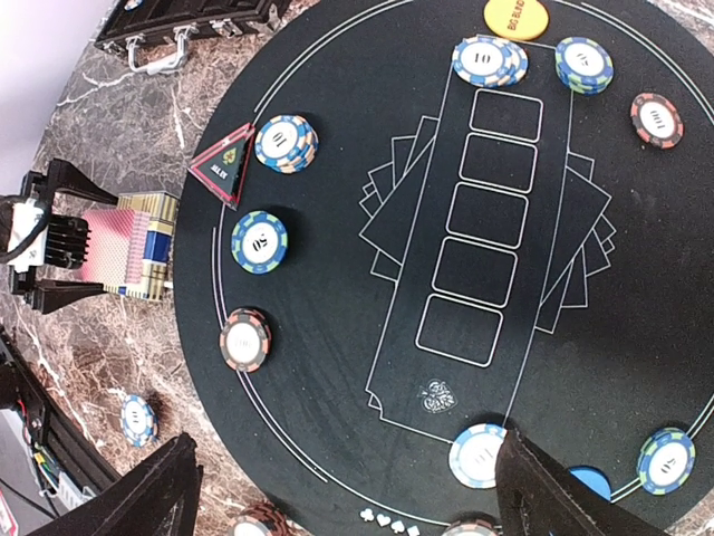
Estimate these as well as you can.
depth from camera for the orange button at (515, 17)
222 millimetres.
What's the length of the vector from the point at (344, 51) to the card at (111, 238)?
246 millimetres.
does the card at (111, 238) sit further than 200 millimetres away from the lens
Yep.
